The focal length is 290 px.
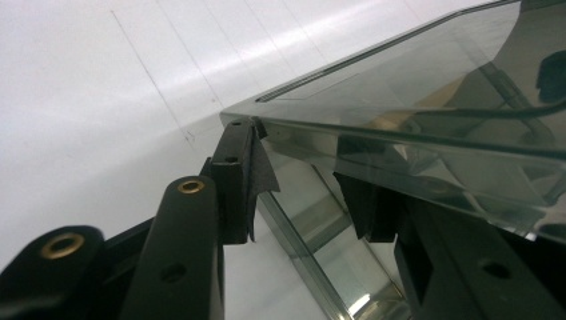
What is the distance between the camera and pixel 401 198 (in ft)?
0.268

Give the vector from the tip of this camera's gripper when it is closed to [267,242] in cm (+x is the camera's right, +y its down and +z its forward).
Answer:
(-1.4, 5.2, 5.9)

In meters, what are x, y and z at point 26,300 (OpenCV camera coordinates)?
(-0.043, 0.023, 0.048)

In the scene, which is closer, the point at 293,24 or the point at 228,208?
the point at 228,208

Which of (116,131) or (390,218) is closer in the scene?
(390,218)

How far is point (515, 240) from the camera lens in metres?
0.063

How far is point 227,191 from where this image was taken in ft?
0.273

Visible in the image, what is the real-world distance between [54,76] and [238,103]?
0.107 m

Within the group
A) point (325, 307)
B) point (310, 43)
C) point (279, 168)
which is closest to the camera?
point (325, 307)

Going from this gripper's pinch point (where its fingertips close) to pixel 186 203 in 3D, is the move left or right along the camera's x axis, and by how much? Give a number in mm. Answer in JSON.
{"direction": "left", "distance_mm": 29}

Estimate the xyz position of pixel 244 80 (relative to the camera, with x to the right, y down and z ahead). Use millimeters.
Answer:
(-26, -55, 199)

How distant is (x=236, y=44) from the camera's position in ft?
0.683

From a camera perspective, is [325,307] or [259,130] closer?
[259,130]

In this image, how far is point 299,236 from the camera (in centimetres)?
17.1

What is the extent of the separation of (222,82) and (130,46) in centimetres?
6.2

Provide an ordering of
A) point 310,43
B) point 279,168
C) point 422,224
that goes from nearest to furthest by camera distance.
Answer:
point 422,224 → point 279,168 → point 310,43

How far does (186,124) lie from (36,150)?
0.252 feet

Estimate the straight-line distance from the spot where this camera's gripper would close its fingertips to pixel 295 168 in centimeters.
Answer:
7.9

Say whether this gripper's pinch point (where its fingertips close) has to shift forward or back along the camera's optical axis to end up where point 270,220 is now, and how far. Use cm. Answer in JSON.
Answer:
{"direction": "forward", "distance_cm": 6.2}

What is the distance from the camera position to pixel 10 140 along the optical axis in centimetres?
14.9

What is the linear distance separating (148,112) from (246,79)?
67 millimetres

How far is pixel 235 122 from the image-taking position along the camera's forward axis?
0.119 metres

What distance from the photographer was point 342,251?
0.175m

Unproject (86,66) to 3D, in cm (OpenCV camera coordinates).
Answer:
(-11.9, -5.7, 17.4)

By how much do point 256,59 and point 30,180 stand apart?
0.151 m

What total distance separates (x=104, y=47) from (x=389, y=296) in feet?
0.764

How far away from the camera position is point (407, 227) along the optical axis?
7.8 cm
